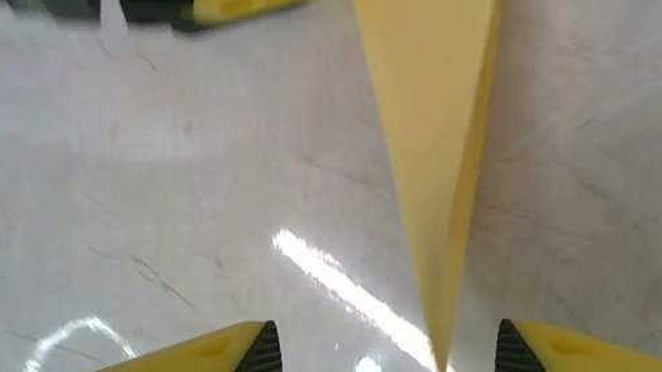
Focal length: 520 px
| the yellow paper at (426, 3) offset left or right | Right: 0.4 inches. |
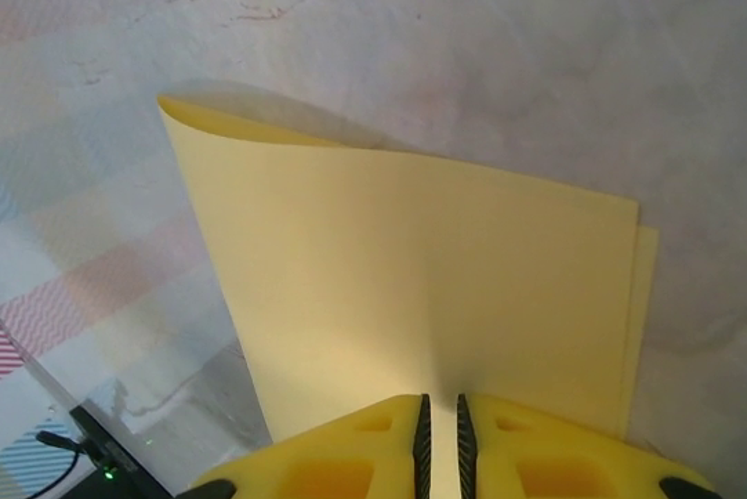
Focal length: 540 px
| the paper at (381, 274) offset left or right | Left: 0.4 inches. |
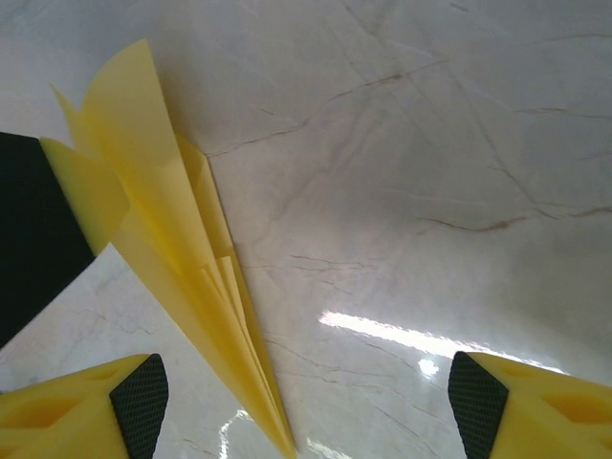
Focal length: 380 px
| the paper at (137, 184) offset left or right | Left: 3.3 inches. |
